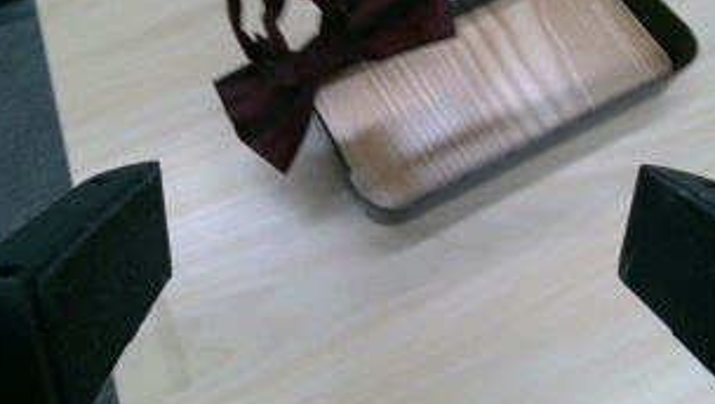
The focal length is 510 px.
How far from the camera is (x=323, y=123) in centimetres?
27.4

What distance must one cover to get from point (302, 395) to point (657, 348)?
0.573 feet

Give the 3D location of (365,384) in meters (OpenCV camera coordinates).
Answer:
(0.004, 0.089, 0.253)

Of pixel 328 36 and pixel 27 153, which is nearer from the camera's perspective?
pixel 328 36

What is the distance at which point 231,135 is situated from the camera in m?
0.303

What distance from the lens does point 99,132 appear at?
310 mm

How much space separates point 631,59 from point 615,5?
1.50 inches

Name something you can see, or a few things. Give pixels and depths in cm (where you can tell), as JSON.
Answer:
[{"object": "wood-floored tray", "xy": [518, 78], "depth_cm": 29.0}, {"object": "satiny maroon bow tie", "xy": [337, 50]}]

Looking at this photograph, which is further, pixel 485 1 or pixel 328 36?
pixel 485 1

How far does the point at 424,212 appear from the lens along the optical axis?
0.272 m

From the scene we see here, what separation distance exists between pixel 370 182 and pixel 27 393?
0.221m

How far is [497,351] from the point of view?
0.831ft

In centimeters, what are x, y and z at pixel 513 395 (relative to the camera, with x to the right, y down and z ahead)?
(7.5, 9.3, 24.7)

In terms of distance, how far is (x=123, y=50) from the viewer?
0.329 m

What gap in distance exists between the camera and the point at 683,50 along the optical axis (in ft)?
0.912

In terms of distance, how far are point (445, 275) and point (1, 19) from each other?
127.0 centimetres

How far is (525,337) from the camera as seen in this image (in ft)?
0.835

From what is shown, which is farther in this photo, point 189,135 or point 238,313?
point 189,135
